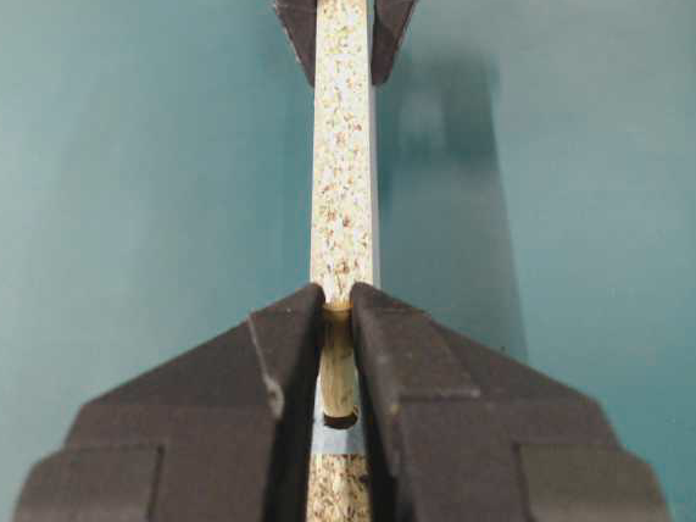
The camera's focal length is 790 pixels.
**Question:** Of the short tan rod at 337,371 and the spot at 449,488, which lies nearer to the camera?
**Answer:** The spot at 449,488.

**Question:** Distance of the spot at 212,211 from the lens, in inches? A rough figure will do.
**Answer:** 11 inches.

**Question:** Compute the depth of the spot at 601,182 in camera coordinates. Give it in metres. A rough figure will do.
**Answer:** 0.27 metres.

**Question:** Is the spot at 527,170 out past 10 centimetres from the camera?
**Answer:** Yes.

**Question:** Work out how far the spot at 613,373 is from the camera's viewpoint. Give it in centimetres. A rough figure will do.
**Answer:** 23 centimetres.

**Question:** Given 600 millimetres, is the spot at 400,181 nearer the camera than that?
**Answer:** Yes.

